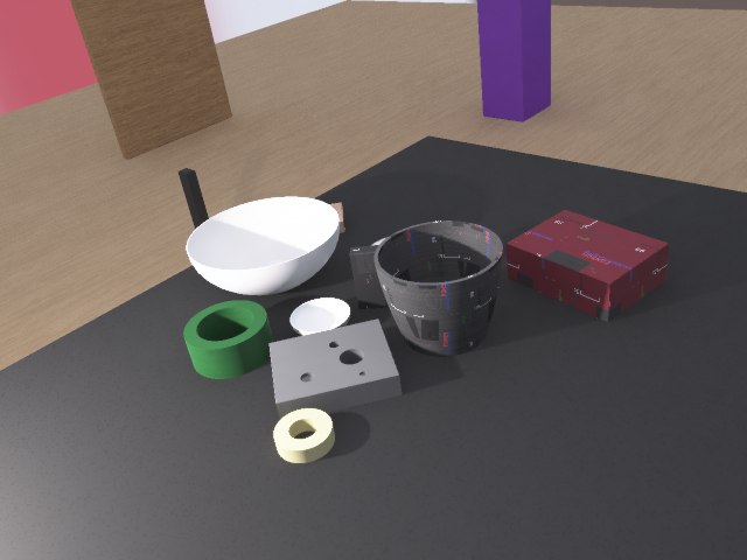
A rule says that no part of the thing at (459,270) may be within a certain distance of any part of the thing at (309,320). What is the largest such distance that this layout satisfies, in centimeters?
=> about 6 centimeters
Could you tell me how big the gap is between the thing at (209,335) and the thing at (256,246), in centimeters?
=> about 2 centimeters
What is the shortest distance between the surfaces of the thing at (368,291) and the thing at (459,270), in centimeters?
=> about 3 centimeters
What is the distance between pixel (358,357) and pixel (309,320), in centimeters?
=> about 13 centimeters
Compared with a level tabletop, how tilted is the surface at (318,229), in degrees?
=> about 52 deg
